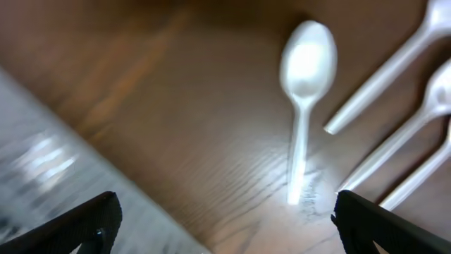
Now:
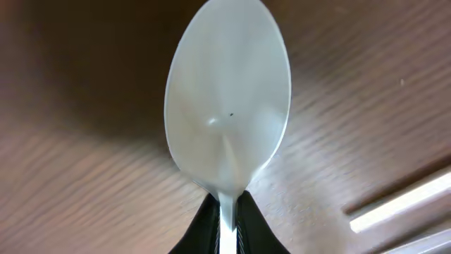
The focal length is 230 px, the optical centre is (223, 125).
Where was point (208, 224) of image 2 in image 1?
on the gripper
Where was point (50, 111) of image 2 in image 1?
[173, 83]
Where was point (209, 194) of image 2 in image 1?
on the gripper
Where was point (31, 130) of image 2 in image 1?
[165, 93]
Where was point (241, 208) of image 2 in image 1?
on the gripper
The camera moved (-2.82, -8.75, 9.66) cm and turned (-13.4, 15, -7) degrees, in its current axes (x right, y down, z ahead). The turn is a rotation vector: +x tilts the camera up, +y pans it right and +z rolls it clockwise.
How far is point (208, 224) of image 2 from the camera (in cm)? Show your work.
Match in image 1: it moves with the camera, so can't triangulate
Estimated depth ≈ 6.5 cm
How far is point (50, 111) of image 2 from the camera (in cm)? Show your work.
Match in image 1: (173, 83)
Lens distortion: small
With the camera's turn undone = (173, 83) rotated by (13.4, -15, 7) degrees = (107, 5)
Shift in y = 5 - 111 = -106 px
Pixels from centre = 5 - 125 = -120 px
Depth = (focal length * move down - pixels from centre * move ahead) / shift = (230 * (-8.75) - (-120) * 9.66) / (-106) = (-2012.5 - (-1159.2)) / (-106) = -853.3 / (-106) = 8.0 cm
